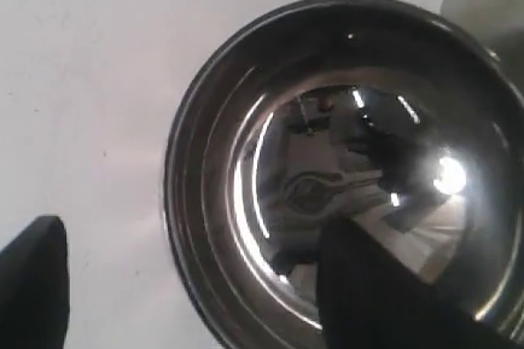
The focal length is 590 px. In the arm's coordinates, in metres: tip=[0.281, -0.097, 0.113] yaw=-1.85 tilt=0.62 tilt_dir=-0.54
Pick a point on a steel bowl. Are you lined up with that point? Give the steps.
Steel bowl: pixel (355, 108)
Spot straight below the gripper: (140, 251)
Offset right in the picture ≈ 0.061 m
Offset up in the picture ≈ 0.045 m
Picture right, in the arm's axes = (cos(yaw), sin(yaw)) = (cos(-1.85), sin(-1.85)) = (-0.276, -0.961)
Picture up, in the arm's axes = (-sin(yaw), cos(yaw)) = (0.961, -0.276)
Move = offset right × picture right + offset up × picture up = 0.061 × (-0.276, -0.961) + 0.045 × (0.961, -0.276) = (0.026, -0.071) m
Goal = tip + move = (0.281, -0.097) + (0.026, -0.071) = (0.307, -0.168) m
Length of the move = √(0.026² + (-0.071)²) = 0.076 m
Lined up (within 0.02 m)? 0.076 ≥ 0.02, so no
